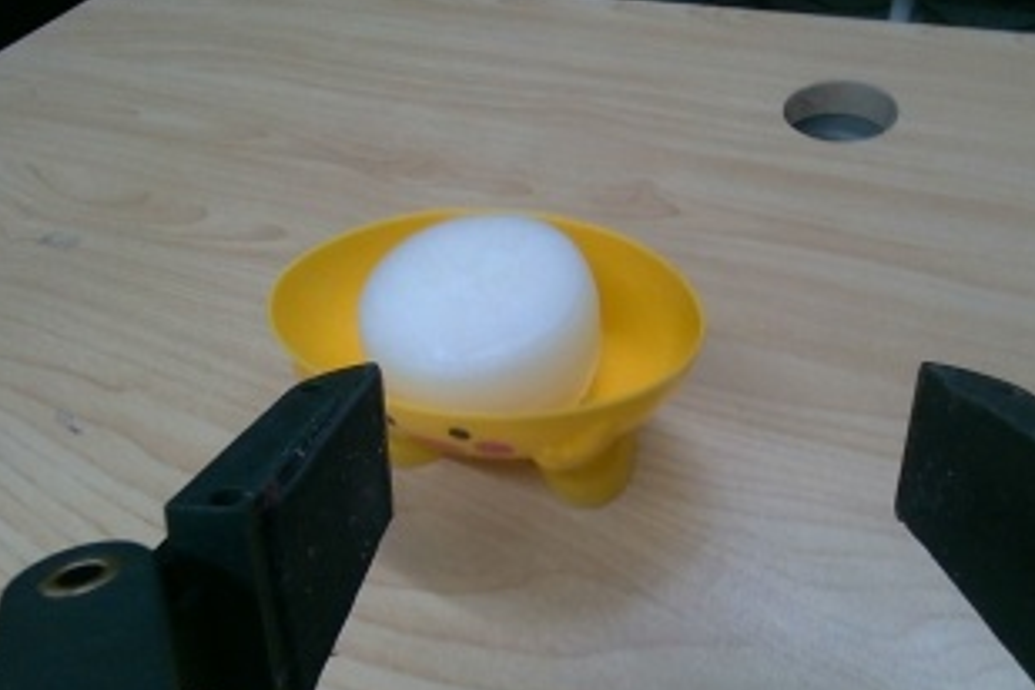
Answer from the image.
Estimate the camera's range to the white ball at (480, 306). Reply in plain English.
That's 183 mm.
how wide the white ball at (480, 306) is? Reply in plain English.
Probably around 62 mm.
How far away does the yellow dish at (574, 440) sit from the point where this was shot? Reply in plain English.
Approximately 182 mm.
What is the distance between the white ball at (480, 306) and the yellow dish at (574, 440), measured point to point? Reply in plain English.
41 mm or so.
